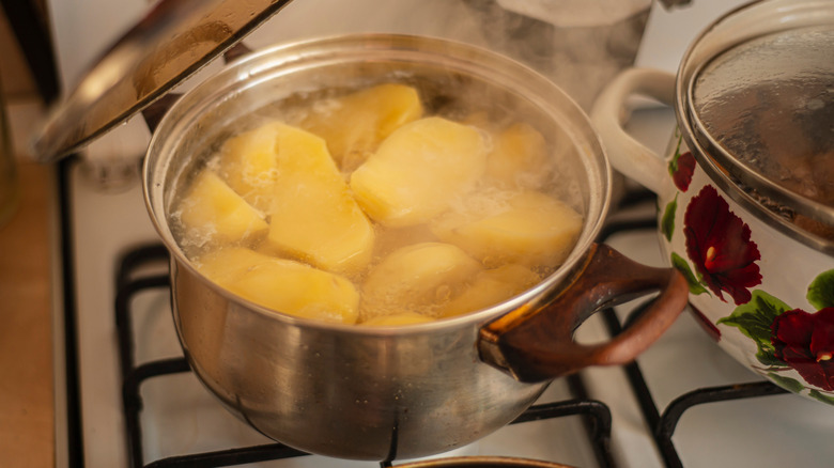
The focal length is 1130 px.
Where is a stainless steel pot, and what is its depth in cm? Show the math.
Location: (410, 359)
Edges: (144, 188), (641, 351)
Apparent span = sqrt((641 - 144)^2 + (351 - 188)^2) = 523 px
Real span ≈ 21.7 cm
Distance = focal length * real span / apparent span = 1130 * 21.7 / 523 = 46.9 cm
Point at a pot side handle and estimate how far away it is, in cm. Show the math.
Location: (574, 303)
Edges: (484, 361), (683, 278)
Apparent span = sqrt((683 - 484)^2 + (361 - 278)^2) = 216 px
Real span ≈ 8.6 cm
Distance = focal length * real span / apparent span = 1130 * 8.6 / 216 = 45.0 cm
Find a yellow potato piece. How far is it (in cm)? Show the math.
Location: (283, 285)
Edges: (198, 260), (358, 307)
Apparent span = sqrt((358 - 198)^2 + (307 - 260)^2) = 167 px
Real span ≈ 7.2 cm
Distance = focal length * real span / apparent span = 1130 * 7.2 / 167 = 48.7 cm
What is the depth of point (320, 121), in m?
0.595
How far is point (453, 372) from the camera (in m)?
0.456
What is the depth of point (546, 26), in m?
0.663
